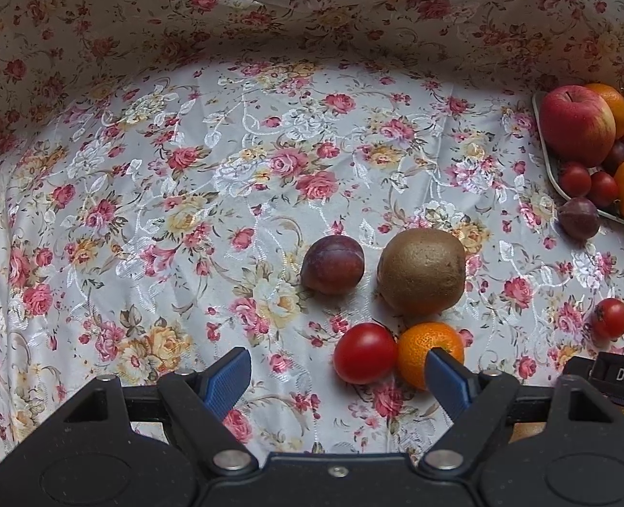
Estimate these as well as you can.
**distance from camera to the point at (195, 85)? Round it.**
Around 29 centimeters

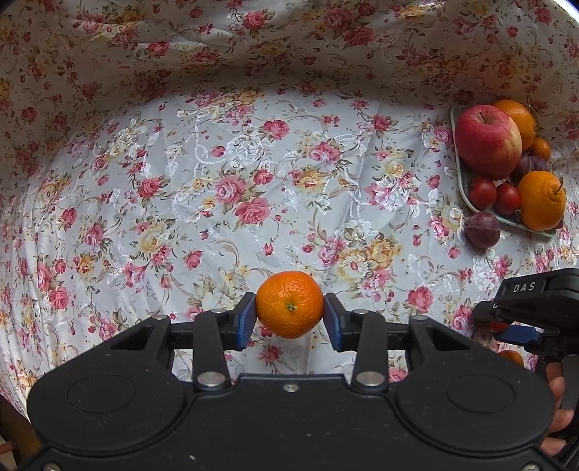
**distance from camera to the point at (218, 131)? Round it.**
Around 25 centimeters

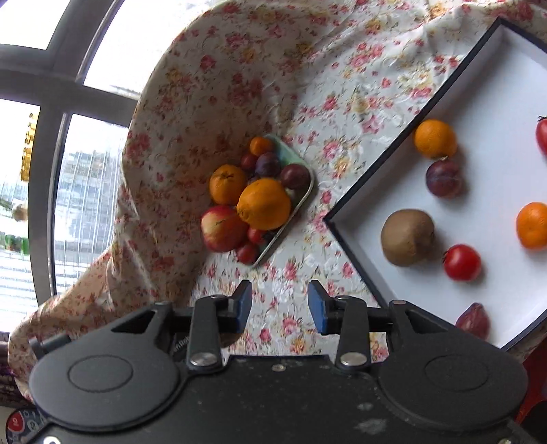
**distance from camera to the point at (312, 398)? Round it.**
Around 4 centimeters

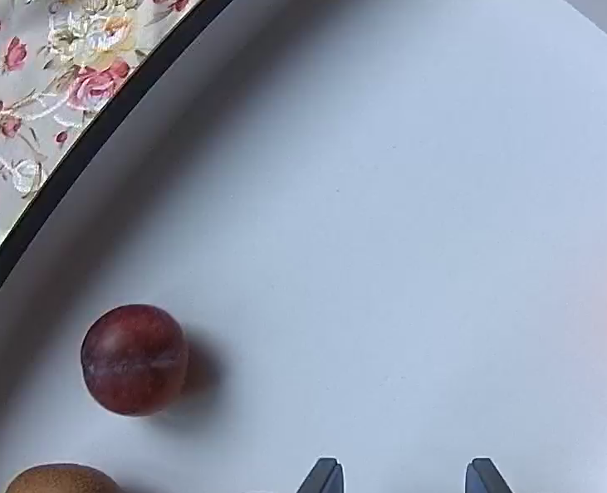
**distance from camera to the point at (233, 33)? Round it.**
Around 21 centimeters

